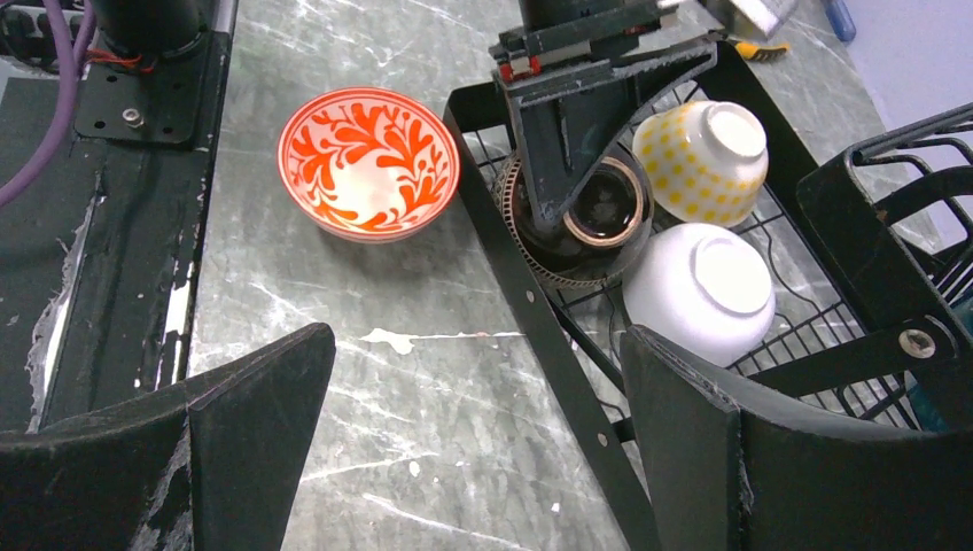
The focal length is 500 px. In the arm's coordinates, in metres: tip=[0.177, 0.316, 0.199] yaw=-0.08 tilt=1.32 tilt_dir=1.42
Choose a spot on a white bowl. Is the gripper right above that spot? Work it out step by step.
White bowl: at (698, 286)
Spot straight below the gripper: (412, 428)
Gap right in the image ~ 0.172 m
Gap up in the image ~ 0.085 m
Image right, in the arm's axes = (cos(yaw), sin(yaw)) = (cos(-0.08), sin(-0.08)) = (0.997, -0.080)
Image up, in the arm's axes = (-sin(yaw), cos(yaw)) = (0.080, 0.997)
Move = gap right * image right + gap up * image up = 0.172 * (0.997, -0.080) + 0.085 * (0.080, 0.997) = (0.178, 0.071) m
Goal = tip + move = (0.177, 0.316) + (0.178, 0.071) = (0.355, 0.387) m
Distance to move = sqrt(0.178**2 + 0.071**2) = 0.192 m
Lined up (within 0.02 m)? 0.192 >= 0.02, so no
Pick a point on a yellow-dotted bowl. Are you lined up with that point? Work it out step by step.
Yellow-dotted bowl: at (700, 142)
Spot straight below the gripper: (412, 428)
Gap right in the image ~ 0.199 m
Gap up in the image ~ 0.209 m
Image right, in the arm's axes = (cos(yaw), sin(yaw)) = (cos(-0.08), sin(-0.08)) = (0.997, -0.080)
Image up, in the arm's axes = (-sin(yaw), cos(yaw)) = (0.080, 0.997)
Move = gap right * image right + gap up * image up = 0.199 * (0.997, -0.080) + 0.209 * (0.080, 0.997) = (0.215, 0.192) m
Goal = tip + move = (0.177, 0.316) + (0.215, 0.192) = (0.392, 0.508) m
Distance to move = sqrt(0.215**2 + 0.192**2) = 0.288 m
Lined up (within 0.02 m)? 0.288 >= 0.02, so no
